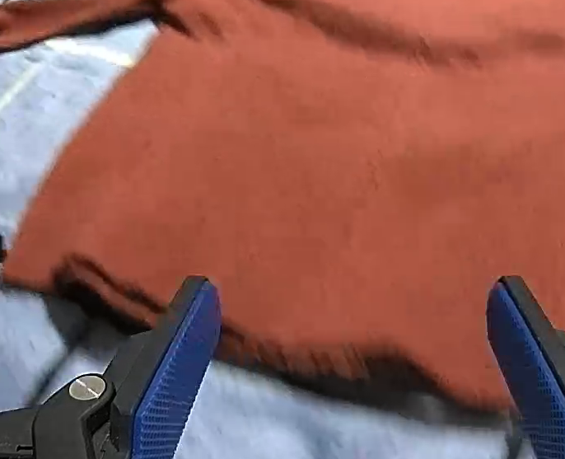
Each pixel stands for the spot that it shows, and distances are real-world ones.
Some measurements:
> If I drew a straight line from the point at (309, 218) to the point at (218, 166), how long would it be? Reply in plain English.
The point at (309, 218) and the point at (218, 166) sit about 2.0 inches from each other.
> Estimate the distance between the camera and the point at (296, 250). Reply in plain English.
The camera is separated from the point at (296, 250) by 7.6 inches.
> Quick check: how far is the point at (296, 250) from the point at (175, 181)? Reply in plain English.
Measured in 3D, the distance from the point at (296, 250) to the point at (175, 181) is 2.7 inches.
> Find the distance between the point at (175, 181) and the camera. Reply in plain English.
The distance between the lens and the point at (175, 181) is 8.8 inches.
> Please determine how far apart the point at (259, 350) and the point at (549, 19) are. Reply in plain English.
A straight line from the point at (259, 350) to the point at (549, 19) would be 11.0 inches long.
